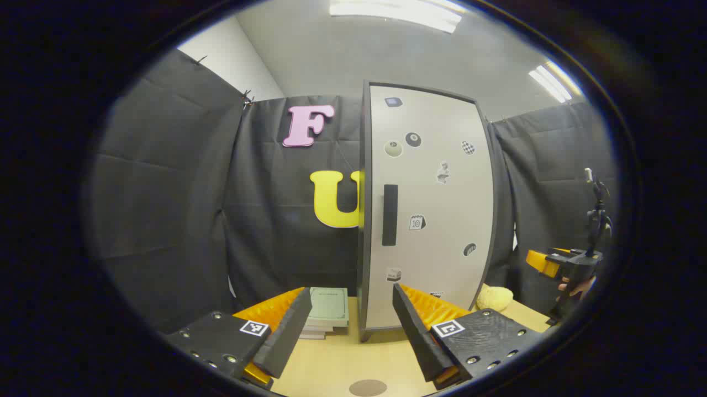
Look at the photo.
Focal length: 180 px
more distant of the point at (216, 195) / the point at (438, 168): the point at (216, 195)
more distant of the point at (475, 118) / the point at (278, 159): the point at (278, 159)
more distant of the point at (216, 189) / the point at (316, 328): the point at (216, 189)
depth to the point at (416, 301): 0.107 metres
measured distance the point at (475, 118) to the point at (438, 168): 0.270 metres
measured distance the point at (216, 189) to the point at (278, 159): 0.411 metres
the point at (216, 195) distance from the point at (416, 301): 1.034 metres
